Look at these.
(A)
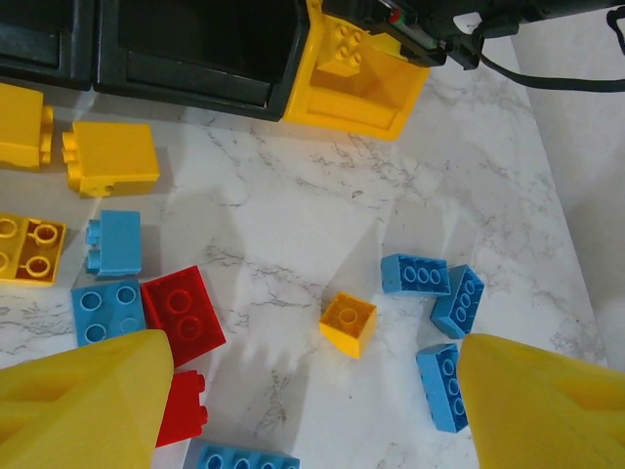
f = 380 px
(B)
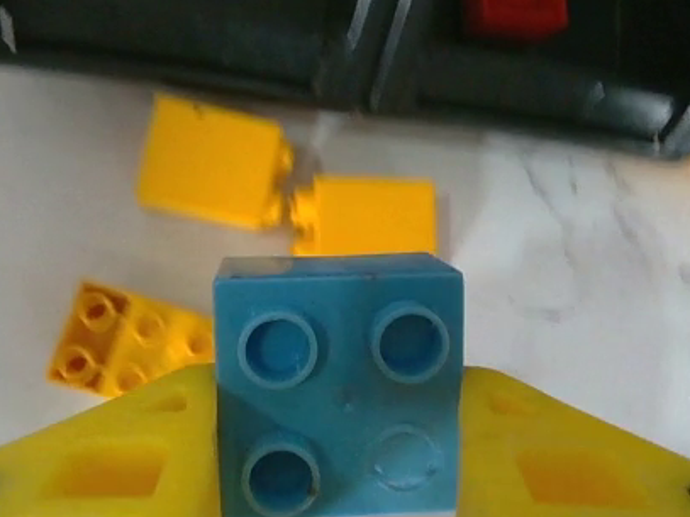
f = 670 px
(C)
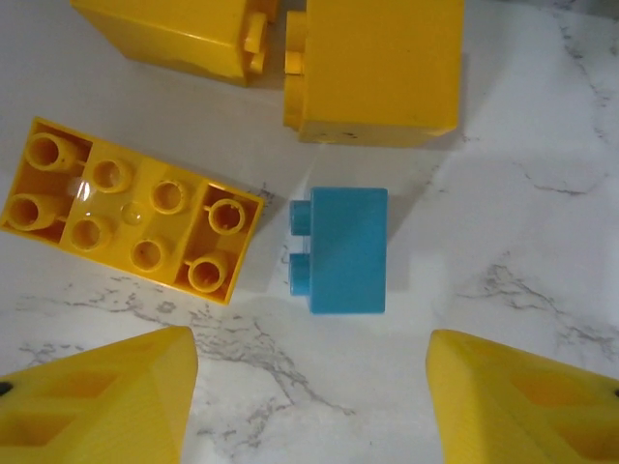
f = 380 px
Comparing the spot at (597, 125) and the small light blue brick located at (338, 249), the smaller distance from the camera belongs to the small light blue brick located at (338, 249).
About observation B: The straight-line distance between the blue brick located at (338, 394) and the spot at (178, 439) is 2 centimeters.
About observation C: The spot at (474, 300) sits 13 centimeters from the camera.
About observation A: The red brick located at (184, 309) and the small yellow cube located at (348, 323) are 12 centimeters apart.
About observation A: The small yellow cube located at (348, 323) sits 27 centimeters from the camera.
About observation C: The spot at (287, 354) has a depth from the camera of 13 centimeters.
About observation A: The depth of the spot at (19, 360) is 18 centimeters.
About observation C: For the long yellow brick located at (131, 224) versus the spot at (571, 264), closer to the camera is the long yellow brick located at (131, 224).
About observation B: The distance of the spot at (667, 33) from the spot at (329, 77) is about 13 centimeters.
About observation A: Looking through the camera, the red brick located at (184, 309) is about 21 centimeters away.
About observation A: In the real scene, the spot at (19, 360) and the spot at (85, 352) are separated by 15 centimeters, point to point.
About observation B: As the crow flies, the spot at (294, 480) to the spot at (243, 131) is 13 centimeters.
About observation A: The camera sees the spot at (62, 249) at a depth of 20 centimeters.
